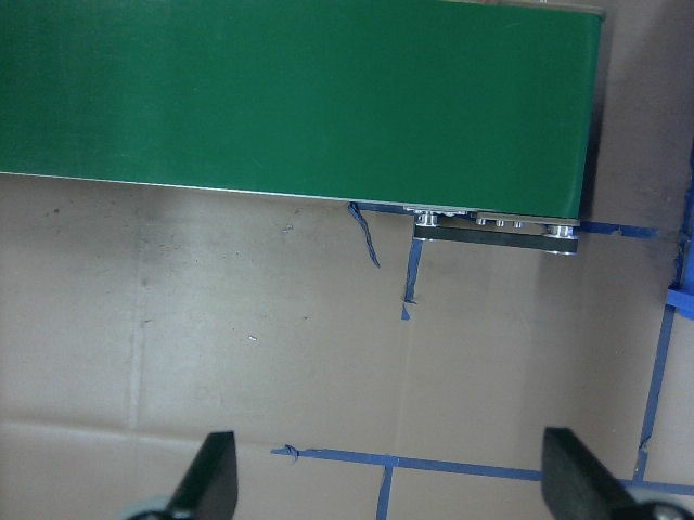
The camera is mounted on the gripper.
Between the point at (564, 449) and the point at (21, 43), the object deeper in the scene is the point at (21, 43).
Along the camera's viewing axis, the point at (312, 77) is 37.7cm out.
From the lens, the point at (137, 309) is about 46.9cm away.
The point at (401, 139) appears at a camera distance of 38.0cm.
The distance between the lens and the point at (339, 353) is 47.0cm.
The estimated depth of the point at (74, 208) from the camera is 46.0cm.
